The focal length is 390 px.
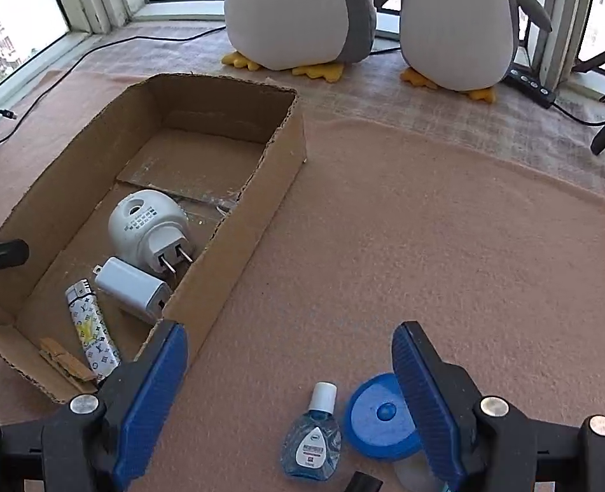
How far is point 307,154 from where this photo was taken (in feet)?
1.069

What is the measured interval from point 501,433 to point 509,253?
21.8 cm

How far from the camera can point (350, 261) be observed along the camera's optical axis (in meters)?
0.264

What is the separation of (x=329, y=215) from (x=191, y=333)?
13.2 centimetres

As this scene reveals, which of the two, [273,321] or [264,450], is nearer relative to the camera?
[264,450]

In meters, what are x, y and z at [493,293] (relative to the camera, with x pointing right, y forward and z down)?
(0.127, 0.238, 0.033)

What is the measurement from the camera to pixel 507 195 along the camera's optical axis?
0.282m

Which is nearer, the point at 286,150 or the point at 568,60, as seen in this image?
the point at 286,150

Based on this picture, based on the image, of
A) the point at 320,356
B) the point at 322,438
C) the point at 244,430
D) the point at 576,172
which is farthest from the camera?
the point at 576,172

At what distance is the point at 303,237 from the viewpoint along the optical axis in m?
0.278

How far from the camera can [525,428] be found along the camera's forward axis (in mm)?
67

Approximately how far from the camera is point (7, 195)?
1.140 feet

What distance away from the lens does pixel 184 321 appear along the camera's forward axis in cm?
20.1

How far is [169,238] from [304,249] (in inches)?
3.65

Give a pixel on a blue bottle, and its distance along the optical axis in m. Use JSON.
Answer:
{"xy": [312, 445], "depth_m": 0.183}

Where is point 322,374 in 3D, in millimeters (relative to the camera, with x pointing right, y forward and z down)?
(12, 221, 75)

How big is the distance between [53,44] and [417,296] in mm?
722

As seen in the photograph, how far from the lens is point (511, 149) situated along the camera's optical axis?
312 mm
